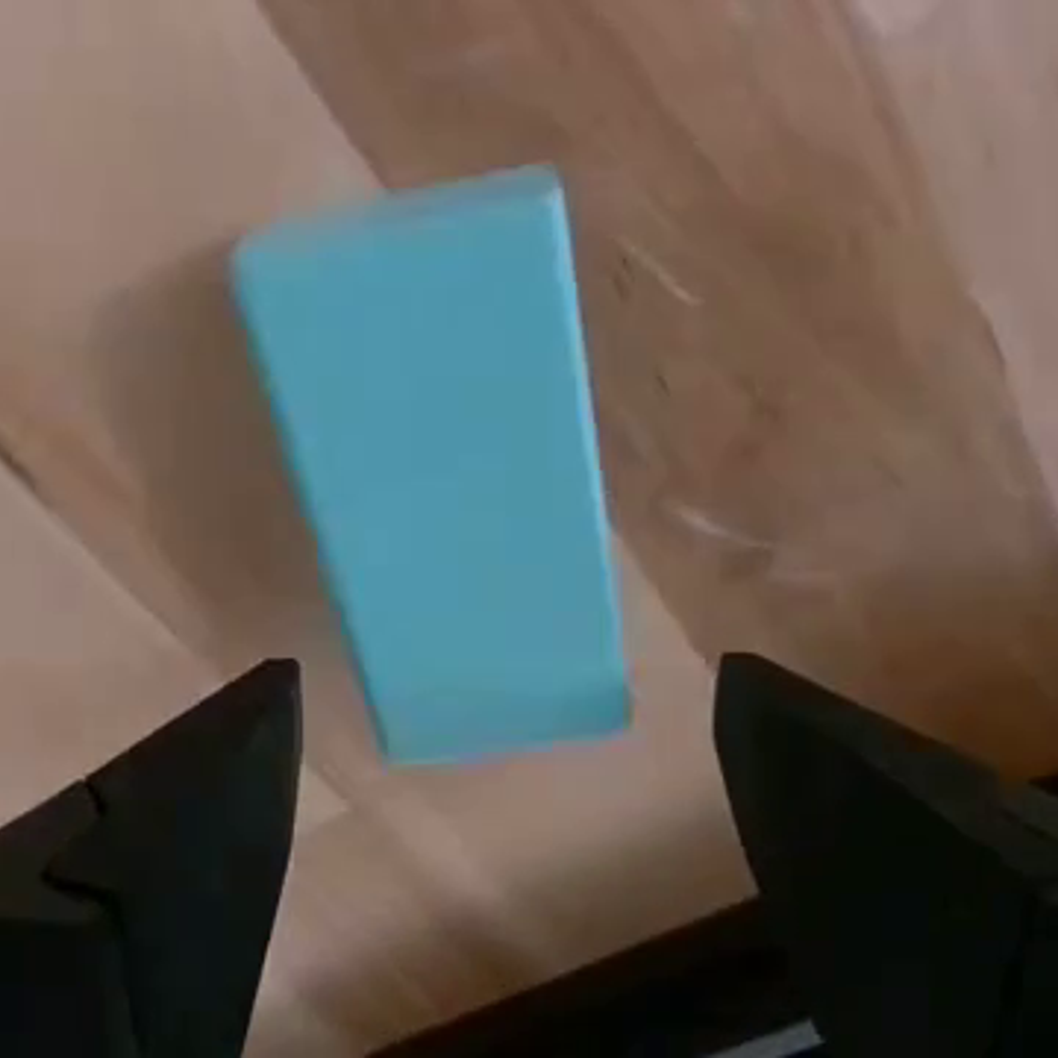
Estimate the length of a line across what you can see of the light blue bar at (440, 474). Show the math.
Real size ≈ 3.0 cm
Opposite edges: (300, 499), (598, 446)
Apparent size = √((598 - 300)² + (499 - 446)²) = 303 px
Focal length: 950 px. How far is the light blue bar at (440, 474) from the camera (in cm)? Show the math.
Distance from the camera = focal length · real size / apparent size = 950 · 3.0 / 303 = 9.4 cm
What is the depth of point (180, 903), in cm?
6.9
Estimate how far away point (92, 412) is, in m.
0.105
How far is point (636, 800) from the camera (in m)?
0.139
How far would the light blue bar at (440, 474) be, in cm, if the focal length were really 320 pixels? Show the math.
Distance from the camera = focal length · real size / apparent size = 320 · 3.0 / 303 = 3.2 cm
